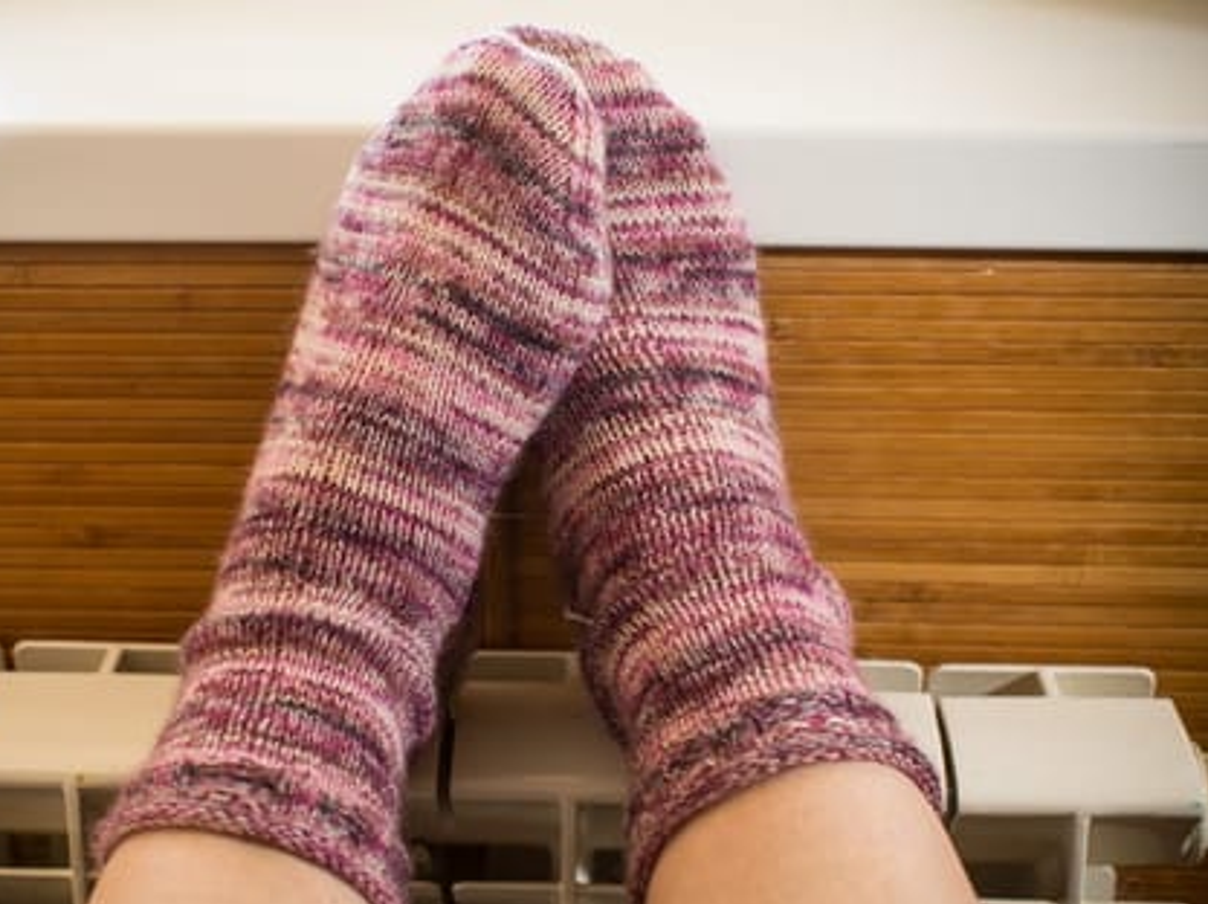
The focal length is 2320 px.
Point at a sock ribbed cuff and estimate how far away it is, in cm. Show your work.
Pixel: (763, 760)
Edges: (630, 809), (896, 720)
Apparent span = sqrt((896 - 630)^2 + (809 - 720)^2) = 280 px
Real span: about 8.5 cm
Distance from the camera = focal length * real span / apparent span = 2320 * 8.5 / 280 = 70.4 cm
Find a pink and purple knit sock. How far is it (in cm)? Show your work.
Pixel: (383, 465)
Edges: (253, 838), (540, 56)
Apparent span = sqrt((540 - 253)^2 + (838 - 56)^2) = 833 px
Real span: about 27.7 cm
Distance from the camera = focal length * real span / apparent span = 2320 * 27.7 / 833 = 77.1 cm
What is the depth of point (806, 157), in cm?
71.4
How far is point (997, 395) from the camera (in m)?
0.755
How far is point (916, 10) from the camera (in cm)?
81.0
